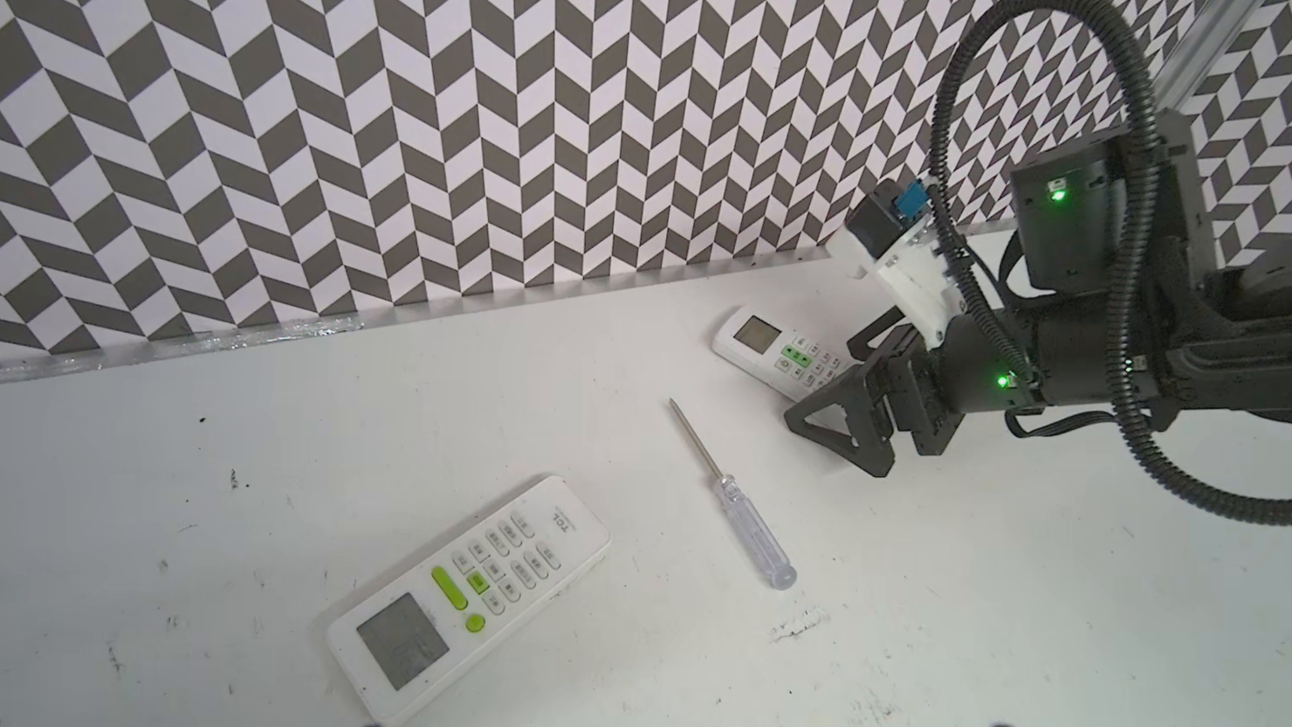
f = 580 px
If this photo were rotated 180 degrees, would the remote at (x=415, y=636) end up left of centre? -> no
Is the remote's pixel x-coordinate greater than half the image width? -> no
